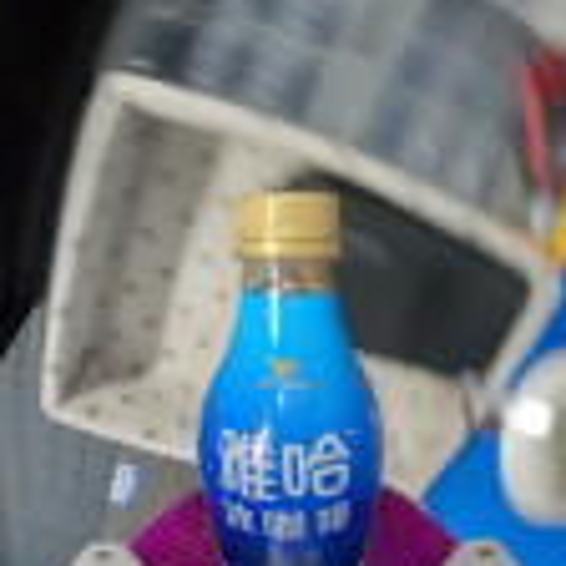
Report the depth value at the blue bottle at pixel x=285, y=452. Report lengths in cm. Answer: About 9.4 centimeters
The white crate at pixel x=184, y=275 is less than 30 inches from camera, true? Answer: Yep
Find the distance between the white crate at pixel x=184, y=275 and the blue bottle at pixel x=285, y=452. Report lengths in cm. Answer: About 27.2 centimeters
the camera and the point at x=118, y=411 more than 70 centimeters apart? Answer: Nope
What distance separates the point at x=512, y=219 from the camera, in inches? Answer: About 13.3 inches
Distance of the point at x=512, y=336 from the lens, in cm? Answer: About 32.9 centimeters
